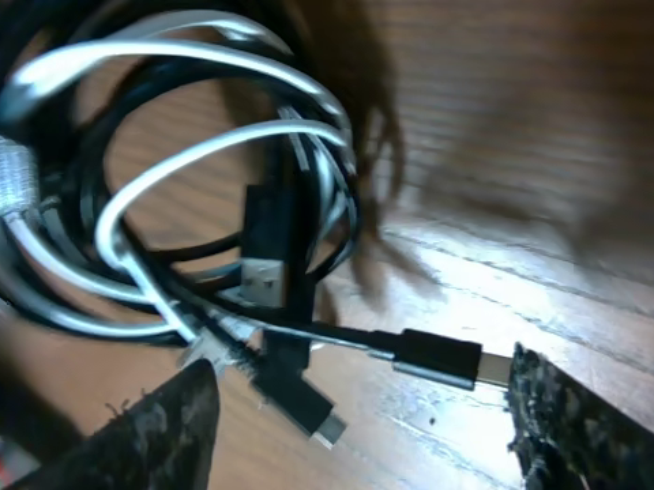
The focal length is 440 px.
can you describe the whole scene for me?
coiled black and whitish cables sit on the left side of a brown surface with visible wood grain. a few plugs with metal ends stick out near the middle, and two dark, speckled gripper fingers reach in from the bottom corners. a bright patch of light reflects off the surface on the lower right.
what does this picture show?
a tangle of black and light-coloured cables with usb plugs lies on a brown wooden surface, with dark gripper fingers at the bottom.
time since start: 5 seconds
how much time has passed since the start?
5 seconds have passed since the start.
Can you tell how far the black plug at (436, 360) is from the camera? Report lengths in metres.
About 0.100 m.
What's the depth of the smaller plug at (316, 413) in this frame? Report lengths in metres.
About 0.109 m.
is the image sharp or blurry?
pretty blurry
